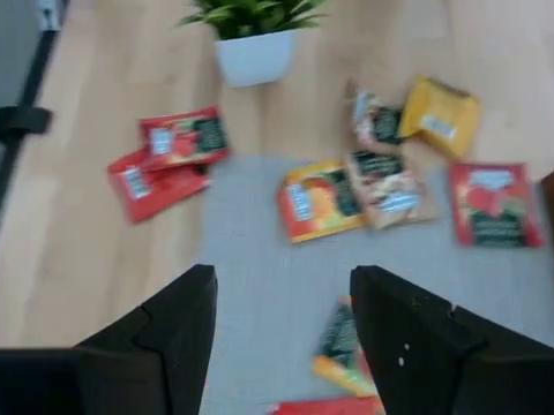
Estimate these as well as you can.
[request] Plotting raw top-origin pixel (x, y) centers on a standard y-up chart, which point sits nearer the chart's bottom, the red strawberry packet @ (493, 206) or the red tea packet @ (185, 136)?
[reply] the red tea packet
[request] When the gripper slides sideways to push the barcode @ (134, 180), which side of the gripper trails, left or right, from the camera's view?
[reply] right
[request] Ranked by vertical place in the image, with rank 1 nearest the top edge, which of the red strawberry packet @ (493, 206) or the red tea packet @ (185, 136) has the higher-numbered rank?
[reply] the red strawberry packet
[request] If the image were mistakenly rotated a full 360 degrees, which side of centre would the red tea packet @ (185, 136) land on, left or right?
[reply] left
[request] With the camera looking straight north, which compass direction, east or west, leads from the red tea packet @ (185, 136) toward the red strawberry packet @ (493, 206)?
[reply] east
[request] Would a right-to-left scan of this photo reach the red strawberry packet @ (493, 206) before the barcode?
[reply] yes
